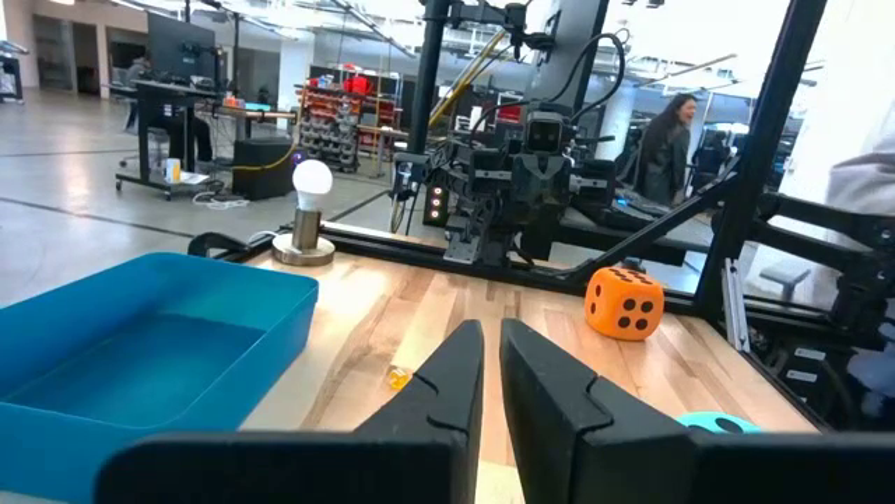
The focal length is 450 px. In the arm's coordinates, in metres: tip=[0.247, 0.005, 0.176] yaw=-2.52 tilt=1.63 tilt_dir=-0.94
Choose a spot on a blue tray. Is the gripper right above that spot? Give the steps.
Blue tray: at (147, 352)
Where the gripper would land: below the picture
Gap right in the picture ~ -0.265 m
Gap up in the picture ~ 0.266 m
Picture right, in the arm's axes = (cos(yaw), sin(yaw)) = (cos(-2.52), sin(-2.52)) = (-0.813, -0.582)
Picture up, in the arm's axes = (-sin(yaw), cos(yaw)) = (0.582, -0.813)
Move = gap right * picture right + gap up * picture up = -0.265 * (-0.813, -0.582) + 0.266 * (0.582, -0.813) = (0.370, -0.062) m
Goal = tip + move = (0.247, 0.005) + (0.370, -0.062) = (0.617, -0.057) m
Length of the move = sqrt(0.370**2 + (-0.062)**2) = 0.375 m
Lined up (within 0.02 m)? 0.375 >= 0.02, so no
